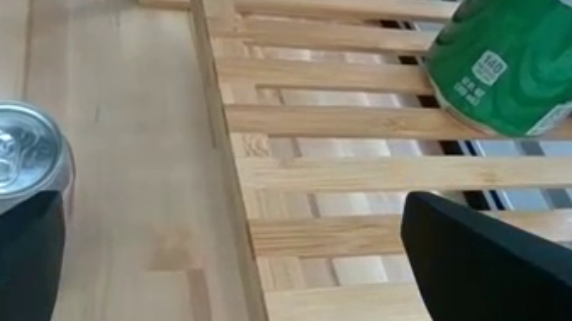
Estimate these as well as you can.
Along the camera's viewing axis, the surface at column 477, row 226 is 3.7 in out.
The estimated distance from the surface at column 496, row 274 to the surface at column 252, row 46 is 7.5 in.
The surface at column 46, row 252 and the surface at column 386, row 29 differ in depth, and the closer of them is the surface at column 46, row 252.
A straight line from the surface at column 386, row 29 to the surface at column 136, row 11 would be 10.7 in long.
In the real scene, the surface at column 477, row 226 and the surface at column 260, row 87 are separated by 6.3 in, point to point.
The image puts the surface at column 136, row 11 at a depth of 18.9 in.
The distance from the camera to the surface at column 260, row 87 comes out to 9.6 in.
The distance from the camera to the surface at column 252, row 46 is 10.2 in.
